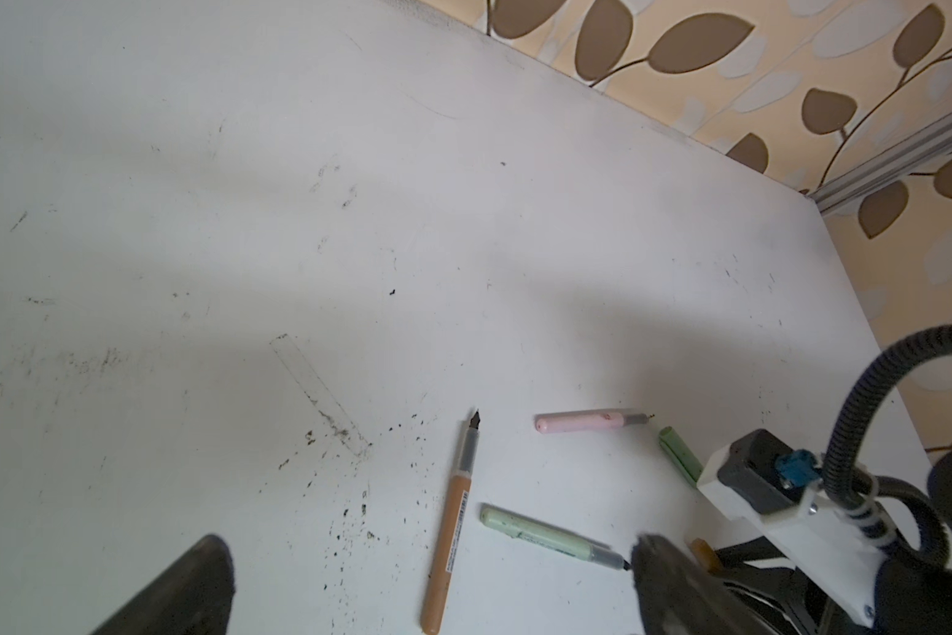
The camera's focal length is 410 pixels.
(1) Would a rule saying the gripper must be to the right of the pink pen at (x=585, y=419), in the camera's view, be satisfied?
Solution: no
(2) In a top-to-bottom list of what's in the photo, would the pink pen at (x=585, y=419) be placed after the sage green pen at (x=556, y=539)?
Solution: no
